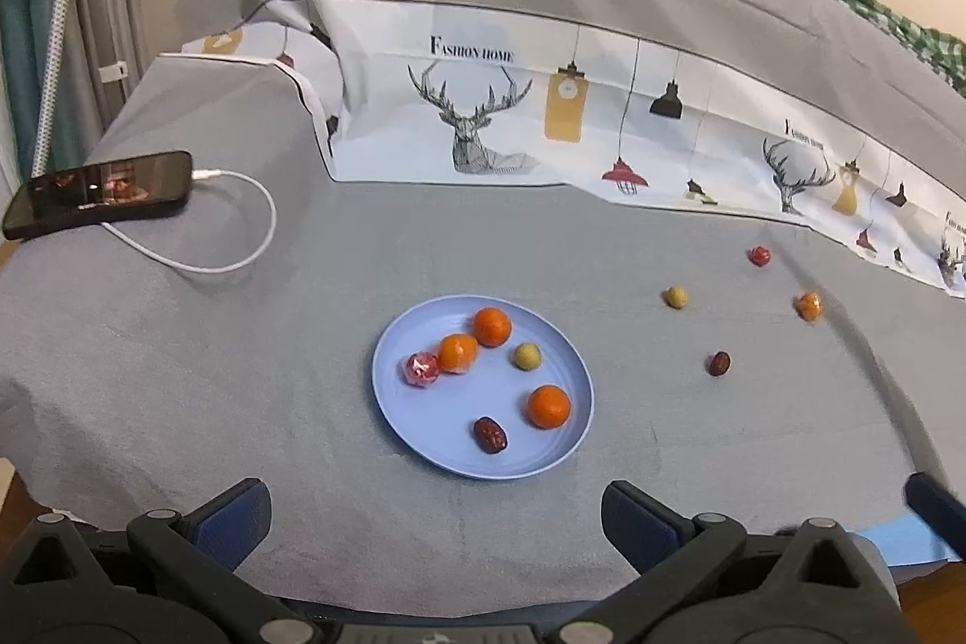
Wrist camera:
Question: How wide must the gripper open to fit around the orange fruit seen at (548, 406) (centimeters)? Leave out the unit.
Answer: 3.9

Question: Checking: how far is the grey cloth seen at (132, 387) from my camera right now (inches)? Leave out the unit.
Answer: 10.7

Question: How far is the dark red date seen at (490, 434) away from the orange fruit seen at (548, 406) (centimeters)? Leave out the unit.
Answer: 5.7

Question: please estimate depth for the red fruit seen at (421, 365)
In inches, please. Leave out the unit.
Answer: 17.4

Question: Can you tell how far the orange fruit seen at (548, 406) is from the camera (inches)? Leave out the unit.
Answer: 17.0

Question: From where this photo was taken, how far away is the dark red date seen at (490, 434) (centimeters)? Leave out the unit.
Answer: 41.6

